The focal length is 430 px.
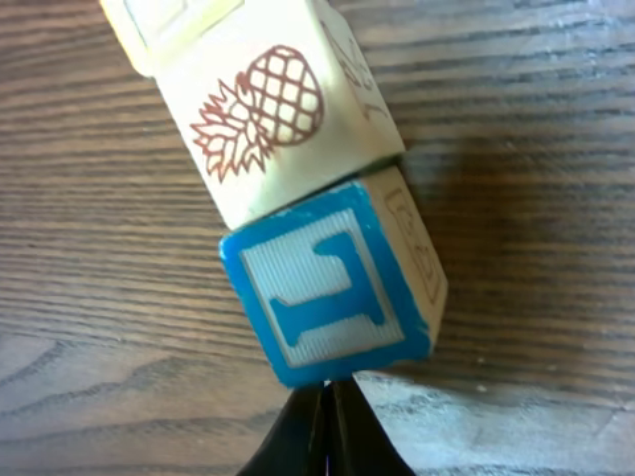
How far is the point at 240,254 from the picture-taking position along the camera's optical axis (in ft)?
0.246

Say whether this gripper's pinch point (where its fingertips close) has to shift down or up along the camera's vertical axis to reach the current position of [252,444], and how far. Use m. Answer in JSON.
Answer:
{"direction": "down", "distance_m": 0.026}

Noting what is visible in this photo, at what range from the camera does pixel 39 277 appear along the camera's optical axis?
0.140 m

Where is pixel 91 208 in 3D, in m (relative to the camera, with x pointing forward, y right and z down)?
(0.125, -0.066, -0.009)

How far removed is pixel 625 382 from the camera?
8.6cm

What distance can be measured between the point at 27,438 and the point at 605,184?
20.3 centimetres

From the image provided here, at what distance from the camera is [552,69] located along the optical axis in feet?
0.259

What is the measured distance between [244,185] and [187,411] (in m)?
0.090

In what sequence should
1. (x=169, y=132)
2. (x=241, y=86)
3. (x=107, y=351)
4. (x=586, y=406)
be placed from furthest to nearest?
(x=107, y=351) > (x=169, y=132) > (x=586, y=406) > (x=241, y=86)

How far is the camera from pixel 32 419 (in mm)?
158

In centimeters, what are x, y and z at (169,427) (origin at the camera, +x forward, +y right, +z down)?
(13.5, -4.6, 5.9)

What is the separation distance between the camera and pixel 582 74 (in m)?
0.077

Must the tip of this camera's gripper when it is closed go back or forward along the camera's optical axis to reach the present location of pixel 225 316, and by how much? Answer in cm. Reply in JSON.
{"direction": "forward", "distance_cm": 2.3}

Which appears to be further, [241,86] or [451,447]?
[451,447]

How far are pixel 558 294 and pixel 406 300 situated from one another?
0.040 meters

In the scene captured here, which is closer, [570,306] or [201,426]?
[570,306]

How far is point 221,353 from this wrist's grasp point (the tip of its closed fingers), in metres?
0.039

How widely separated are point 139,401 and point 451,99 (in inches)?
4.97

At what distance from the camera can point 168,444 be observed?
0.448ft

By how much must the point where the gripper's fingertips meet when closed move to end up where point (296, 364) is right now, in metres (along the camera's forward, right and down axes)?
(-0.017, -0.005, -0.012)

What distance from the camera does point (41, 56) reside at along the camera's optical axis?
0.392 feet

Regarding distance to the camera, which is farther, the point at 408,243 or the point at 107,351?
the point at 107,351

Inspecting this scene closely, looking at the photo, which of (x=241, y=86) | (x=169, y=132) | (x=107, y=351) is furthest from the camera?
(x=107, y=351)

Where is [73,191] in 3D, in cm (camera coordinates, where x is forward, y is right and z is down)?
(12.7, -7.2, -1.4)

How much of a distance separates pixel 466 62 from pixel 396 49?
14mm

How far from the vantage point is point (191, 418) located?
130mm

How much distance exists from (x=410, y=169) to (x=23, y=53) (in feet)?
0.374
